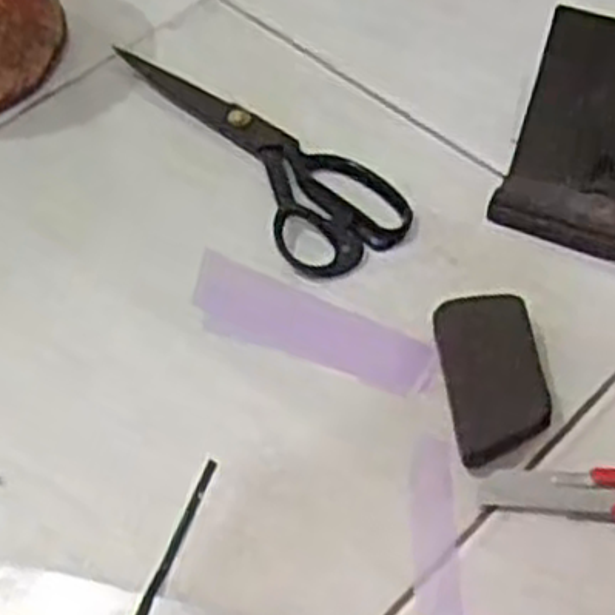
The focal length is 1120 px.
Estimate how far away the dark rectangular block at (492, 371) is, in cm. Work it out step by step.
Edge pixels: (468, 296), (502, 458)
True size ≈ 8.4 cm
Apparent size = sqrt((502 - 468)^2 + (458 - 296)^2) = 166 px
Depth = focal length * true size / apparent size = 1120 * 8.4 / 166 = 56.7 cm
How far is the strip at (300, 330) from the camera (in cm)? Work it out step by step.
Edge pixels: (196, 283), (435, 379)
True size ≈ 13.9 cm
Apparent size = sqrt((435 - 196)^2 + (379 - 283)^2) = 258 px
Depth = focal length * true size / apparent size = 1120 * 13.9 / 258 = 60.3 cm
